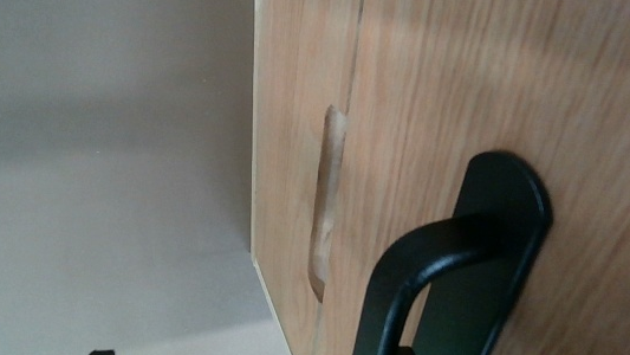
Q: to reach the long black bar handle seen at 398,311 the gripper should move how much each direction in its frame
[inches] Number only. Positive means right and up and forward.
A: 1.7, 1.0, -1.4
